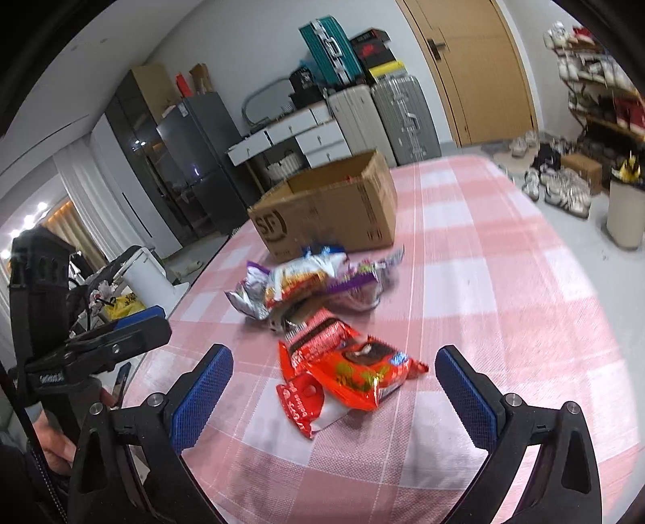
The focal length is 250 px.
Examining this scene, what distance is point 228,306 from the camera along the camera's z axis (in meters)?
0.421

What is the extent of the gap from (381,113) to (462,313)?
6.518 ft

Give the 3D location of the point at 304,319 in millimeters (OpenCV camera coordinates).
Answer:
(-36, 49, 295)

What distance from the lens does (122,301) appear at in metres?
0.853

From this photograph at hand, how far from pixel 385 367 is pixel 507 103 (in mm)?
2882

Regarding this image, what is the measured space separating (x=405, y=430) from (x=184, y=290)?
1053 mm

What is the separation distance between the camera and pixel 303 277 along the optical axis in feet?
0.845

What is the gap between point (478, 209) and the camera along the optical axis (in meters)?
0.345

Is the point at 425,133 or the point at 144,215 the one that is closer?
the point at 425,133

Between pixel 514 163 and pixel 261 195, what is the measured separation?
8.351 ft

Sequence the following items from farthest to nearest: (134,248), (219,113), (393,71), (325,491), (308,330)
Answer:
(219,113) → (134,248) → (393,71) → (308,330) → (325,491)

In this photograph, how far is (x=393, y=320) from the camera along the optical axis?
0.263m

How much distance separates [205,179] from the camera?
7.713 ft

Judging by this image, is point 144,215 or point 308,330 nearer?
point 308,330

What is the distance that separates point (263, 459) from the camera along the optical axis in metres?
0.188

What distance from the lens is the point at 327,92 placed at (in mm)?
1630

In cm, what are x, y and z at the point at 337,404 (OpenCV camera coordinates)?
(0.3, 11.1, 20.0)

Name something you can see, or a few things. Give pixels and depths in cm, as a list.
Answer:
- fridge (189,161): 221.1 cm
